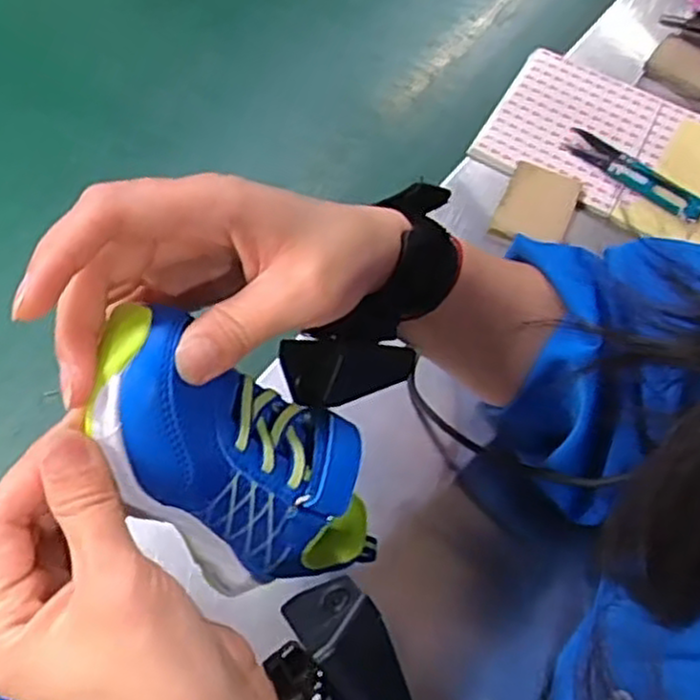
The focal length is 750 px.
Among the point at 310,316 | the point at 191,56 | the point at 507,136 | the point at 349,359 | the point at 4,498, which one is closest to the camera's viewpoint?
the point at 4,498

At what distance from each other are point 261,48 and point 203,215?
0.43 meters

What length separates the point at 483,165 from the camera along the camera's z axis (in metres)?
0.55

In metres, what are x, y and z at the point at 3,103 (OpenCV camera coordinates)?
(-0.280, -0.199, 0.590)

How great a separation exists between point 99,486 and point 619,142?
0.47m

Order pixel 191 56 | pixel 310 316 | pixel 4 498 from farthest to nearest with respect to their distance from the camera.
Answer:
pixel 191 56
pixel 310 316
pixel 4 498

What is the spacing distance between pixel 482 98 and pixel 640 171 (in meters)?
0.14

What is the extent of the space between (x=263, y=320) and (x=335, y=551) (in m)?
0.13

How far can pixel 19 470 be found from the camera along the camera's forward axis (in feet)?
0.77

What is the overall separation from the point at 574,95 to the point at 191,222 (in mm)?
426

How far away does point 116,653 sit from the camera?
21.9 centimetres

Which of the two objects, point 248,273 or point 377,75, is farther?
point 377,75

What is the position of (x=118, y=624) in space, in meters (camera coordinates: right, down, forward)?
(-0.069, 0.082, 0.219)

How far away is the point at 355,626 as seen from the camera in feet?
0.88

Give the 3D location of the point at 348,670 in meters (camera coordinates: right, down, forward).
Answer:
(-0.001, 0.115, 0.268)

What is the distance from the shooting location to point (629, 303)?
0.38 metres

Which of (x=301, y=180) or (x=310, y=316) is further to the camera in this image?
(x=301, y=180)

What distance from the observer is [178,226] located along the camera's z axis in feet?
0.81

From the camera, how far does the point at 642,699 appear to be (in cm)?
27.3

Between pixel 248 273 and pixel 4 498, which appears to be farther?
pixel 248 273

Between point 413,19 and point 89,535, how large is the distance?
55.7 centimetres

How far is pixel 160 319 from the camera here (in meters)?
0.25

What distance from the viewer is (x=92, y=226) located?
0.23m
